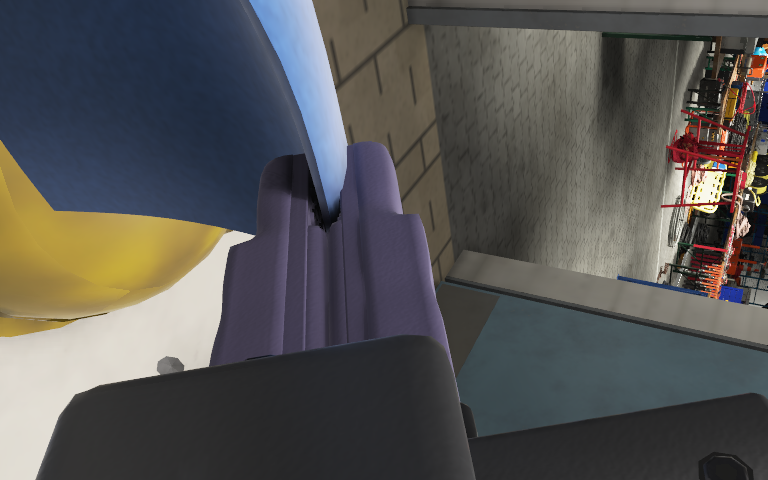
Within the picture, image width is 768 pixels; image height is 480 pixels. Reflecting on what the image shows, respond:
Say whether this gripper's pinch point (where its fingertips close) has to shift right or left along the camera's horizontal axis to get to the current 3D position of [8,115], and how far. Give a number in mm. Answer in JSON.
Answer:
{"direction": "left", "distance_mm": 96}

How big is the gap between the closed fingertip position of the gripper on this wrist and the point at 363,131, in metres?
2.287

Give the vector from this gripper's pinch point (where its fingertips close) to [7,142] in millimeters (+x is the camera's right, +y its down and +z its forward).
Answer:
(-101, -21, 55)

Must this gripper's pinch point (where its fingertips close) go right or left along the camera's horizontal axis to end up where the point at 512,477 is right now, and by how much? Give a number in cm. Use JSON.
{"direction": "right", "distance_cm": 2.3}

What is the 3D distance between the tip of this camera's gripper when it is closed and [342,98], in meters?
2.159

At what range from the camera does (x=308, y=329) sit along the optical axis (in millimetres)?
106

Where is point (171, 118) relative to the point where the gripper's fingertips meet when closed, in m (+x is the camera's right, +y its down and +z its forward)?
(-0.043, -0.022, 0.021)

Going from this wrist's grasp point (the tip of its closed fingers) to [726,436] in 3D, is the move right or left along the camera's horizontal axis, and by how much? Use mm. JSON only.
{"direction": "right", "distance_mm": 44}

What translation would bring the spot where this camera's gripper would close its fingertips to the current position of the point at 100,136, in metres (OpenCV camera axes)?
(-0.067, -0.020, 0.038)

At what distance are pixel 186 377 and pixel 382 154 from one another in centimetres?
9.3

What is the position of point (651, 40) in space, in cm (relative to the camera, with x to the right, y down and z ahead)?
(250.6, -186.9, 670.7)

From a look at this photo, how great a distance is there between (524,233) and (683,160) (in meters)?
5.682

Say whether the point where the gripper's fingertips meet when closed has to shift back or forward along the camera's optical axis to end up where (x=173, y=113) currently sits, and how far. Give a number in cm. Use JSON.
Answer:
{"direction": "forward", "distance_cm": 2.0}

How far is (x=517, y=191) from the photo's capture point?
3.983 meters

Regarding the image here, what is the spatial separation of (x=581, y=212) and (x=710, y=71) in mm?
7050

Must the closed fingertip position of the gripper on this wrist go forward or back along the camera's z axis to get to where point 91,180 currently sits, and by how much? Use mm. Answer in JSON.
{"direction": "forward", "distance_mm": 55}

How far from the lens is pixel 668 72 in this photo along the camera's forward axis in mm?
7927

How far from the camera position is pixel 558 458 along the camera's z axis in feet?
0.230

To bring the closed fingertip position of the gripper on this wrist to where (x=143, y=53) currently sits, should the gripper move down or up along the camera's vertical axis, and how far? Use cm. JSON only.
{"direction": "up", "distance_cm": 3.6}

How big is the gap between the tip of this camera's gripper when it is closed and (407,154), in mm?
2594
